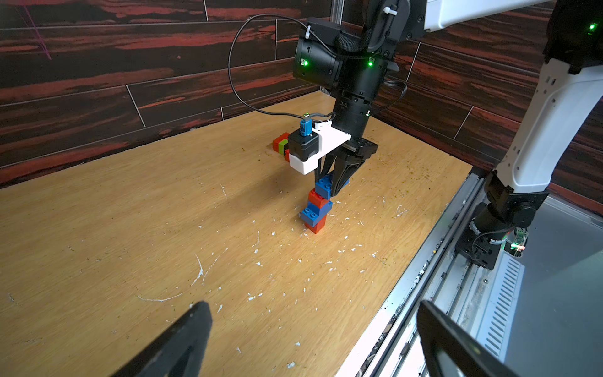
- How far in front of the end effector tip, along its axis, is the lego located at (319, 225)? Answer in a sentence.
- The approach depth from the fingertips to the lego located at (319, 225) is about 29.7 centimetres.
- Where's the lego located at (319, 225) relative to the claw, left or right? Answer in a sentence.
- Compared with the jaws, the lego located at (319, 225) is off to the right.
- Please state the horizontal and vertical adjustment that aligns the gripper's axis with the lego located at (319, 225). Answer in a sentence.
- It's 2.1 centimetres to the right and 17.1 centimetres down in the gripper's frame.
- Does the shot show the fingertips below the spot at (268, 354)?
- No.
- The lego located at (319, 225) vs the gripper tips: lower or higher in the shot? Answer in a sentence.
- The lego located at (319, 225) is higher in the shot.
